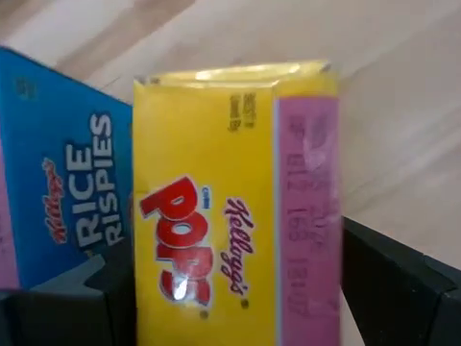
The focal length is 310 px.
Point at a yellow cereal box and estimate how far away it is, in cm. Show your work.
Pixel: (237, 212)
Opposite edges: (135, 207), (338, 203)
Size in the image = √((338 − 135)² + (207 − 203)²) = 203 px
True size ≈ 4.3 cm
Depth = focal length × true size / size in the image = 310 × 4.3 / 203 = 6.6 cm
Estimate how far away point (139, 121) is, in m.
0.067
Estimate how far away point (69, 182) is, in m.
0.089
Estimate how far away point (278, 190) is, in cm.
6.2
